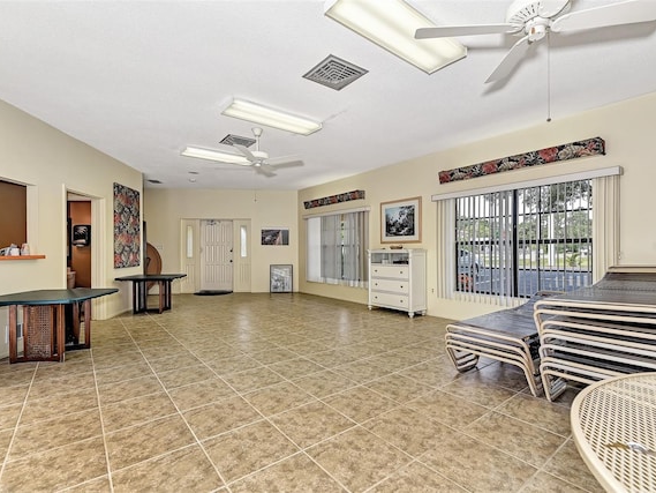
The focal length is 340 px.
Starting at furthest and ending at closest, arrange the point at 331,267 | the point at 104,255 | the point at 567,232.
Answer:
the point at 331,267, the point at 104,255, the point at 567,232

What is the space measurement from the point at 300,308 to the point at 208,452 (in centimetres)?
464

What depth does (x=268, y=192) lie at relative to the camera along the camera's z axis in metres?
9.15

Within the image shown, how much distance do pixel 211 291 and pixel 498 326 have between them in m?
7.66

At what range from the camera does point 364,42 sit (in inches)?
103

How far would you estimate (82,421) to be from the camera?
7.52 feet

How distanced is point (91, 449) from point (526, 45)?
150 inches

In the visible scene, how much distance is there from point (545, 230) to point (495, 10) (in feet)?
9.67

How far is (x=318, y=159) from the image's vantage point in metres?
6.05

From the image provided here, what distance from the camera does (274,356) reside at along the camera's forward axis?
12.1 feet

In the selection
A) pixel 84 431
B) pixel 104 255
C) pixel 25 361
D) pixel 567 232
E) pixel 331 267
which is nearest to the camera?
pixel 84 431

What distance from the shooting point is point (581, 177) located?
3.96 metres

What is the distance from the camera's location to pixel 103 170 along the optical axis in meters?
5.44

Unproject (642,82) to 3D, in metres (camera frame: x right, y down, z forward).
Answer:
(3.09, -1.61, 3.33)

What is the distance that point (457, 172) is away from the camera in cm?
520

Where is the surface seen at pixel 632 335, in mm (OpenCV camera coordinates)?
(1905, 556, 2123)

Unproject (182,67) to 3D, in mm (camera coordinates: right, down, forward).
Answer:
(-1277, -1569, 2940)

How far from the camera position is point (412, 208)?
19.9 feet

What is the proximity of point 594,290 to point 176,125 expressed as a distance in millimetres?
4797

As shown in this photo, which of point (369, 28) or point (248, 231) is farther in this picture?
point (248, 231)

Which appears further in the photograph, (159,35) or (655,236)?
(655,236)

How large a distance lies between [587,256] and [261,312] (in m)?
5.01
